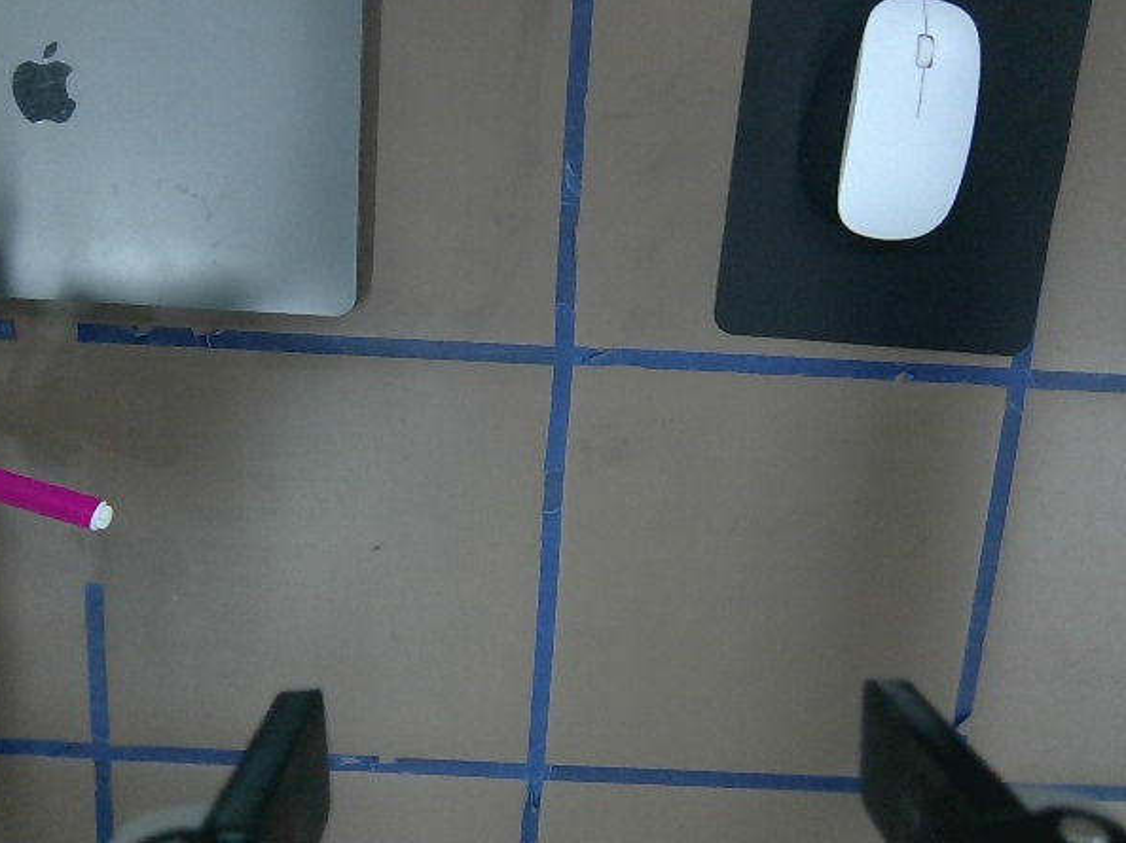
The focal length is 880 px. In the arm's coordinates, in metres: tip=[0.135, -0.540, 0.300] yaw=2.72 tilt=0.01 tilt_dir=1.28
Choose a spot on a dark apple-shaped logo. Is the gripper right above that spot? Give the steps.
Dark apple-shaped logo: at (40, 89)
Going straight down, the gripper lands at: (547, 428)
Gap right in the image ≈ -0.242 m
Gap up in the image ≈ 0.173 m
Image right, in the arm's axes = (cos(yaw), sin(yaw)) = (cos(2.72), sin(2.72)) = (-0.912, 0.409)
Image up, in the arm's axes = (-sin(yaw), cos(yaw)) = (-0.409, -0.912)
Move = gap right · image right + gap up · image up = -0.242 · (-0.912, 0.409) + 0.173 · (-0.409, -0.912) = (0.150, -0.257) m
Target = tip + move = (0.135, -0.540) + (0.150, -0.257) = (0.285, -0.797) m
Length of the move = √(0.150² + (-0.257)²) = 0.298 m
Lined up (within 0.02 m)? 0.298 ≥ 0.02, so no
